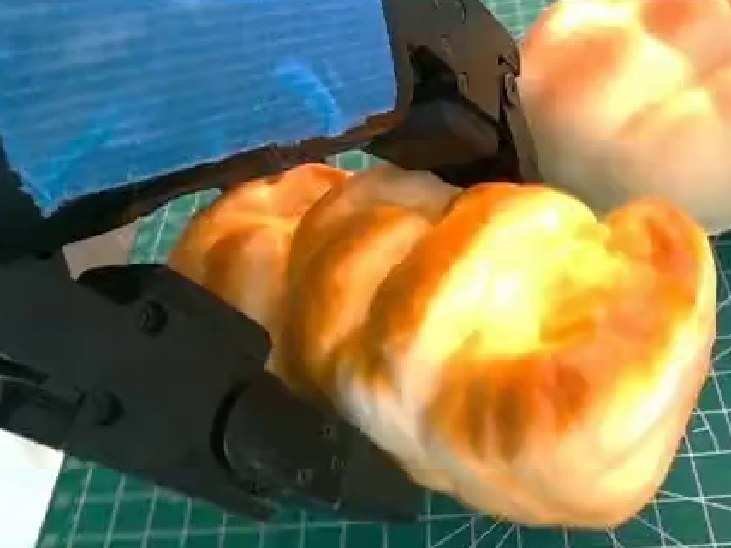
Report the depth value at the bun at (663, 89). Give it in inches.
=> The bun at (663, 89) sits about 6.2in away.
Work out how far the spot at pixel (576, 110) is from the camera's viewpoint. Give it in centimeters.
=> The camera is 16.4cm from the spot at pixel (576, 110).
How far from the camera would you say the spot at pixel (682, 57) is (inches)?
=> Roughly 6.3in.
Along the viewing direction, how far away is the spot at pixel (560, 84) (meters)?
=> Roughly 0.166m from the viewpoint.
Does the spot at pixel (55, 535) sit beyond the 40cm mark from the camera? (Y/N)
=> N.
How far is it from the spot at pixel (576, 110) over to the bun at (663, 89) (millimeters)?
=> ~21mm
